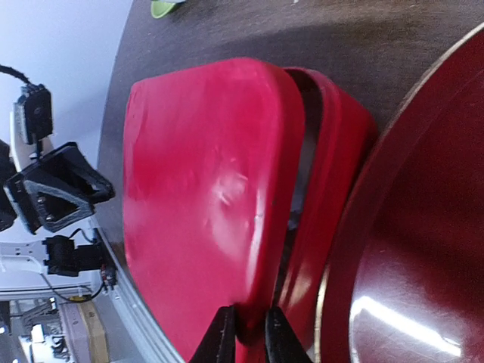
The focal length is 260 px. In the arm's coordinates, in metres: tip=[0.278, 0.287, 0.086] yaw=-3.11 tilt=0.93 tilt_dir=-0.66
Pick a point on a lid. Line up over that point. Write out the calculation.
Lid: pixel (402, 291)
Going straight down, the gripper lands at: (282, 303)
Gap right in the image: about 0.043 m
Gap up in the image: about -0.004 m
Image right, in the arm's axes = (cos(yaw), sin(yaw)) = (cos(-3.11), sin(-3.11)) = (-1.000, -0.032)
Image up, in the arm's axes = (-sin(yaw), cos(yaw)) = (0.032, -1.000)
Move = gap right * image right + gap up * image up = 0.043 * (-1.000, -0.032) + (-0.004) * (0.032, -1.000) = (-0.043, 0.003) m
Target = tip + move = (0.278, 0.287) + (-0.043, 0.003) = (0.235, 0.290) m
Length of the move = sqrt((-0.043)^2 + 0.003^2) = 0.043 m
Lined up to begin with (within 0.02 m)? 0.043 >= 0.02, so no
